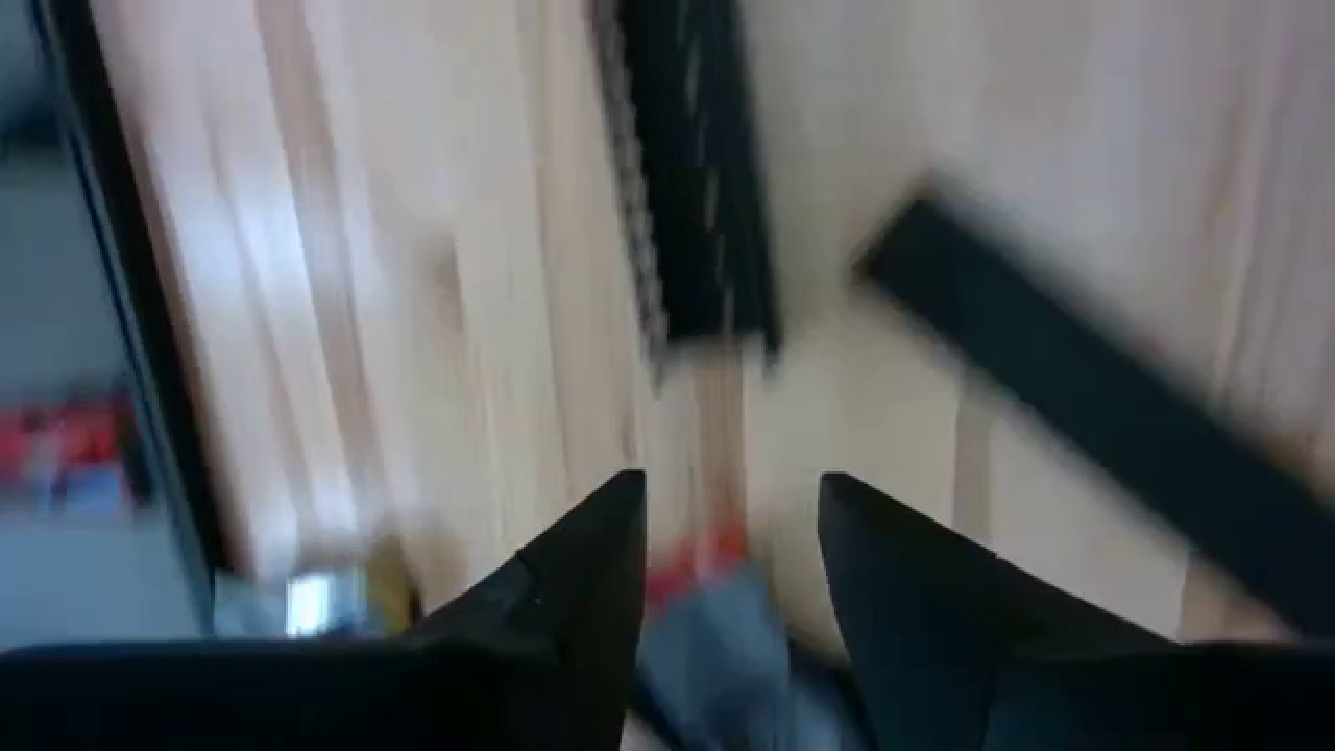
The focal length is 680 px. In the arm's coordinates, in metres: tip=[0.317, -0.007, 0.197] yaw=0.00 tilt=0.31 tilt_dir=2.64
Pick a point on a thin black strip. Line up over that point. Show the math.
Thin black strip: pixel (1240, 507)
Going straight down, the gripper lands at: (820, 337)
Error right in the image ≈ 0.166 m
Error up in the image ≈ -0.062 m
Image right, in the arm's axes = (cos(yaw), sin(yaw)) = (cos(0.00), sin(0.00)) = (1.000, 0.000)
Image up, in the arm's axes = (-sin(yaw), cos(yaw)) = (0.000, 1.000)
Move = error right × image right + error up × image up = 0.166 × (1.000, 0.000) + (-0.062) × (0.000, 1.000) = (0.166, -0.062) m
New position = tip + move = (0.317, -0.007) + (0.166, -0.062) = (0.483, -0.069) m
Length of the move = √(0.166² + (-0.062)²) = 0.177 m
Lined up before the move (within 0.02 m)? 0.177 ≥ 0.02, so no
